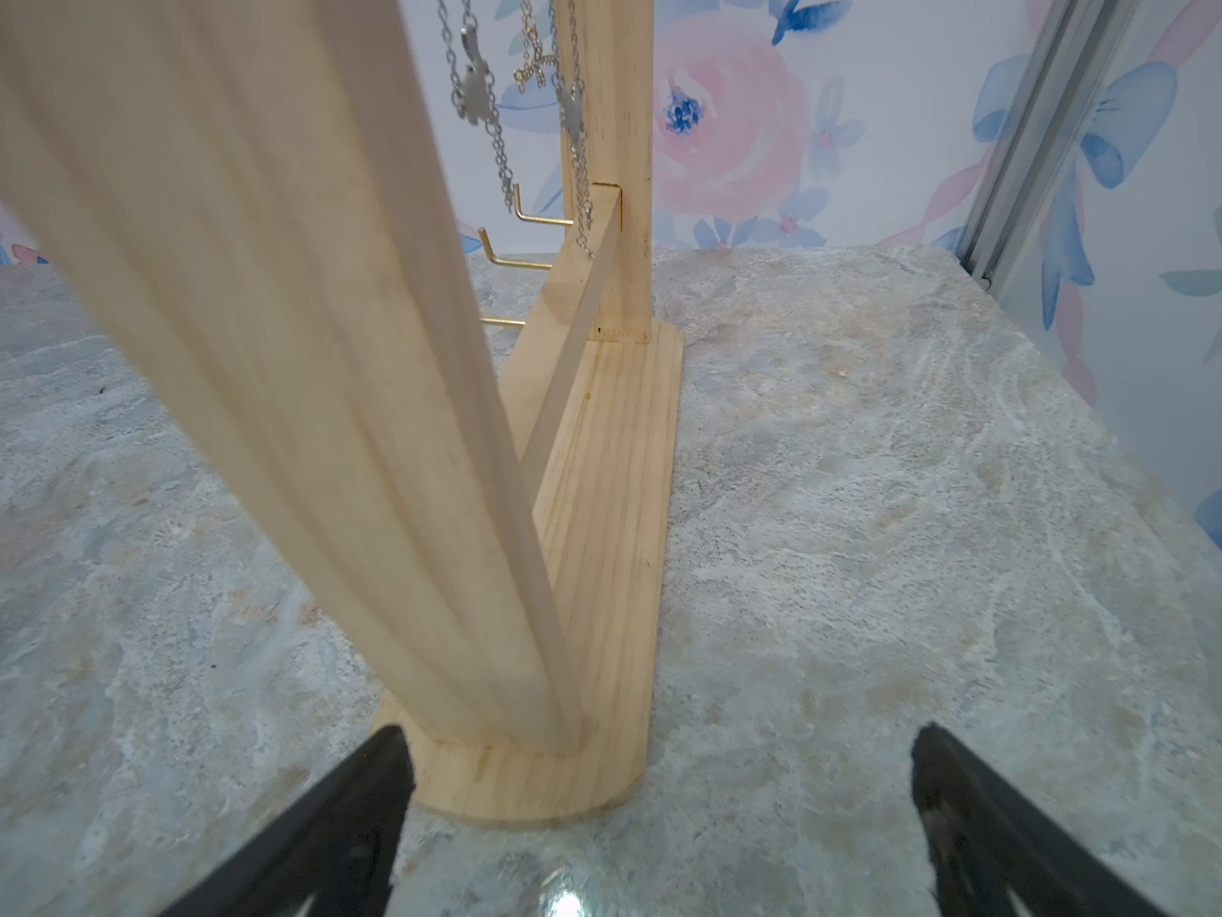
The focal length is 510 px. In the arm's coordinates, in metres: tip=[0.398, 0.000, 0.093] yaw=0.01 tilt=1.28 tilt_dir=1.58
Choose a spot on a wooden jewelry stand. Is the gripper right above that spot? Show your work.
Wooden jewelry stand: at (209, 147)
Going straight down, the gripper lands at: (667, 860)
Error right in the image ≈ -0.049 m
Error up in the image ≈ 0.021 m
Image right, in the arm's axes = (cos(yaw), sin(yaw)) = (cos(0.01), sin(0.01)) = (1.000, 0.010)
Image up, in the arm's axes = (-sin(yaw), cos(yaw)) = (-0.010, 1.000)
Move = error right * image right + error up * image up = -0.049 * (1.000, 0.010) + 0.021 * (-0.010, 1.000) = (-0.049, 0.021) m
Goal = tip + move = (0.398, 0.000) + (-0.049, 0.021) = (0.349, 0.021) m
Length of the move = sqrt((-0.049)^2 + 0.021^2) = 0.053 m
Lined up (within 0.02 m)? 0.053 >= 0.02, so no
